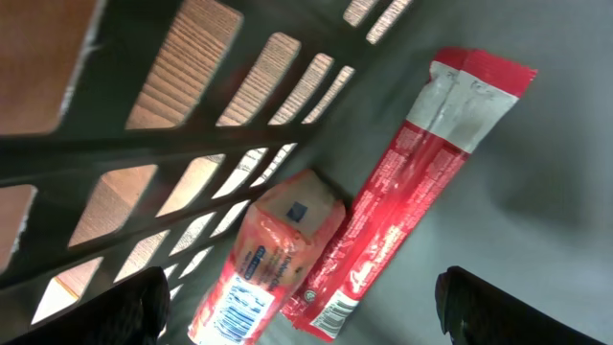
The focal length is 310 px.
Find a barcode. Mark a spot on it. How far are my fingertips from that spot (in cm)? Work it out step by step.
Where the fingertips would meet: at (304, 283), depth ≈ 9.5 cm
Barcode: at (245, 301), depth ≈ 11.3 cm
Ahead = object depth − fingertip depth = 11.3 − 9.5 = 1.8 cm
Right of the fingertips ≈ -2.1 cm
Down from the fingertips ≈ 1.3 cm
Straight-line distance = √(ahead² + right² + down²) = √(1.8² + (-2.1)² + 1.3²) = 3.1 cm
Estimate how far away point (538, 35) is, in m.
0.107
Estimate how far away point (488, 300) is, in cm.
7.4
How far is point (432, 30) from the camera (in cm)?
11.7
